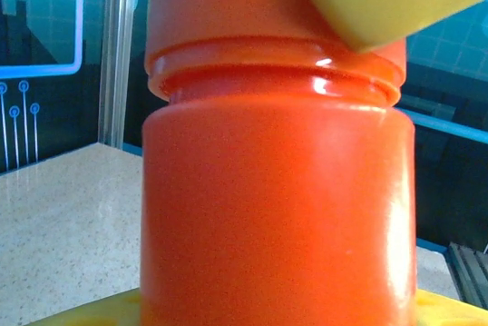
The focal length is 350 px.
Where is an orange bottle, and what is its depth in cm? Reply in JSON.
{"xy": [278, 281], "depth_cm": 4.9}
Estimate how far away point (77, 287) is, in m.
0.370
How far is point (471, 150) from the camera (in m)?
0.602
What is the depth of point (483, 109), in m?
0.580
